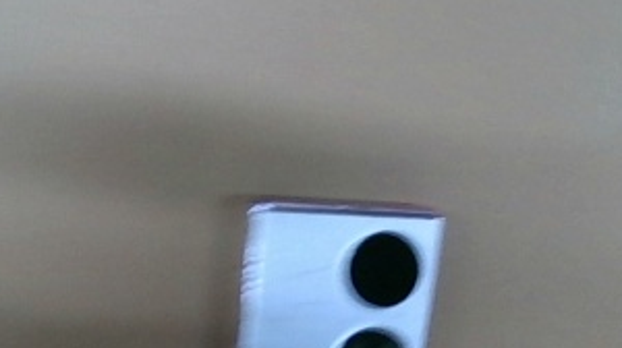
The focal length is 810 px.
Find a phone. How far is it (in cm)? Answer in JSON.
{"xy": [336, 311], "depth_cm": 33.1}
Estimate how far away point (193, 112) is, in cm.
30.9
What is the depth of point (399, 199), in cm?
33.0
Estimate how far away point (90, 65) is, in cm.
30.0
